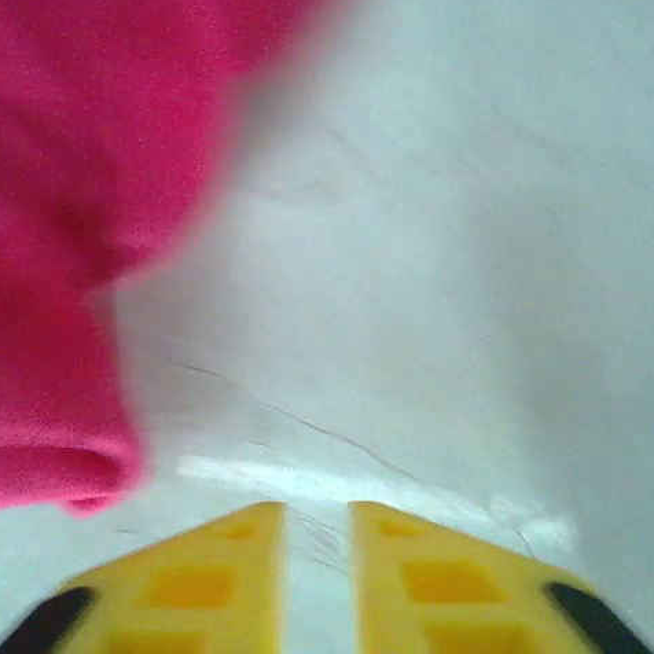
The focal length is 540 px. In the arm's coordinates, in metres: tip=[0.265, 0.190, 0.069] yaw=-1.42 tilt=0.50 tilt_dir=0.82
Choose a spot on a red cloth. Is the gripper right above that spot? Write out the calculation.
Red cloth: pixel (50, 125)
Going straight down, the gripper lands at: (373, 453)
Offset right in the image ≈ -0.076 m
Offset up in the image ≈ 0.082 m
Image right, in the arm's axes = (cos(yaw), sin(yaw)) = (cos(-1.42), sin(-1.42)) = (0.150, -0.989)
Image up, in the arm's axes = (-sin(yaw), cos(yaw)) = (0.989, 0.150)
Move = offset right * image right + offset up * image up = -0.076 * (0.150, -0.989) + 0.082 * (0.989, 0.150) = (0.070, 0.087) m
New position = tip + move = (0.265, 0.190) + (0.070, 0.087) = (0.335, 0.277) m
Distance to move = sqrt(0.070^2 + 0.087^2) = 0.112 m
Lined up (within 0.02 m)? 0.112 >= 0.02, so no
